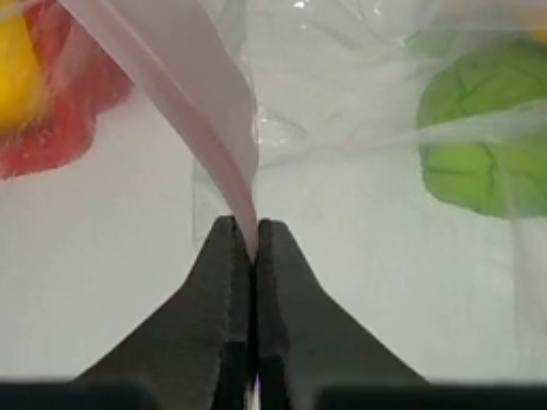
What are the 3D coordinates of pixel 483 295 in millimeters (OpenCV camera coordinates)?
(96, 41, 388)

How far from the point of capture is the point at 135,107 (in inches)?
16.66

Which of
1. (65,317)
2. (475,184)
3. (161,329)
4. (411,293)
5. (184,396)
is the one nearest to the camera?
(184,396)

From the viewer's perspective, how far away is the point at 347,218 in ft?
1.315

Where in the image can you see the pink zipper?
[105, 26]

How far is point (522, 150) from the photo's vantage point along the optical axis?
33.8 cm

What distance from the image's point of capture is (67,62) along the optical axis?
0.358 metres

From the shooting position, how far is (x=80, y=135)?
0.352 m

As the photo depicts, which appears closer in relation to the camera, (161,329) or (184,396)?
(184,396)

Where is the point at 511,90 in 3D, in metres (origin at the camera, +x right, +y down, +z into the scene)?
(0.095, -0.046, 0.331)

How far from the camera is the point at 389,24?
361 mm

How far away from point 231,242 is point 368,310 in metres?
0.289

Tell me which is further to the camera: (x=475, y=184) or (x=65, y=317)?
(x=65, y=317)

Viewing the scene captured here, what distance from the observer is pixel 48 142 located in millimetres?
354

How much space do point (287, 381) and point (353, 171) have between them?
31.6 cm

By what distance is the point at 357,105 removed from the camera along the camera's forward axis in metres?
0.379

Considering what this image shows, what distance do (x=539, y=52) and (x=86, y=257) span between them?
10.40 inches

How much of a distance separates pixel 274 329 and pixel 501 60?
0.865 ft
